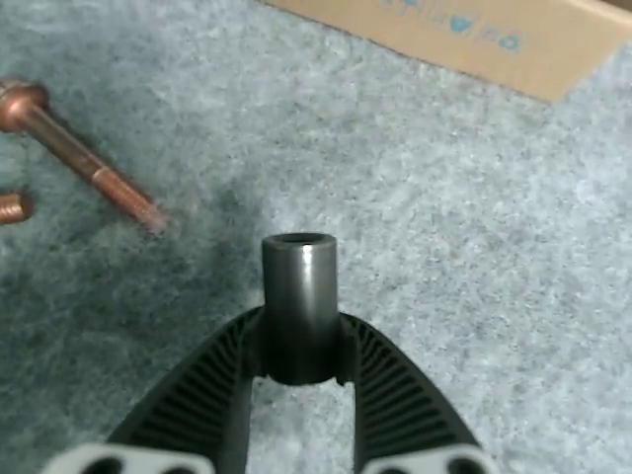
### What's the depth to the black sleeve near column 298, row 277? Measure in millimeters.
111

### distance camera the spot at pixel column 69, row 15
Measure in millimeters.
174

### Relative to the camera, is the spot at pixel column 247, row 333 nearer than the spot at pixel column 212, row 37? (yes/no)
Yes

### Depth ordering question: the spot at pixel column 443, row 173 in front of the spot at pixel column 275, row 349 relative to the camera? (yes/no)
No

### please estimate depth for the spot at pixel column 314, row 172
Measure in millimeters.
176

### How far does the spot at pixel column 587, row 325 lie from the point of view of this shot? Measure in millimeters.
184

